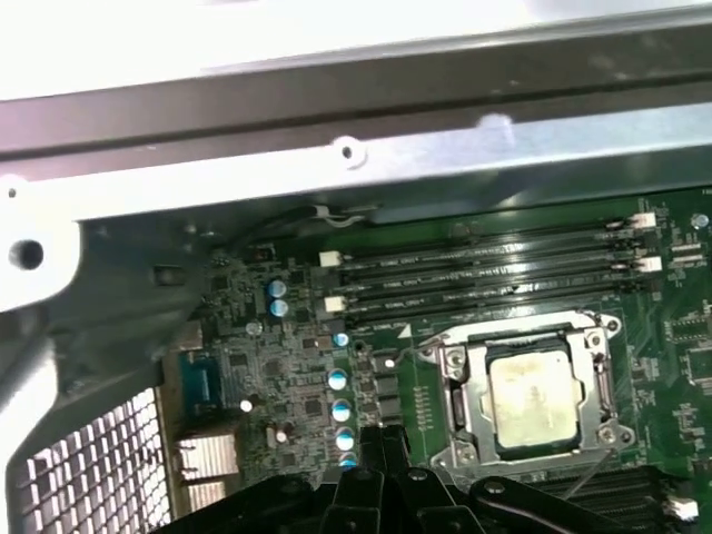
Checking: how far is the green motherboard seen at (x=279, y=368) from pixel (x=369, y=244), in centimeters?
about 7.5 centimeters
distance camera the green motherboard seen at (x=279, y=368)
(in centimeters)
about 21.5 centimeters
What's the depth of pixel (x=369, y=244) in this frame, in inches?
about 8.5 inches
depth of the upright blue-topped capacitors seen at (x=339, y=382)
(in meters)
about 0.207 meters
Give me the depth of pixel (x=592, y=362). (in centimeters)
about 21.3 centimeters
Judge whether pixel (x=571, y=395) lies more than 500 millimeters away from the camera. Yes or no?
no
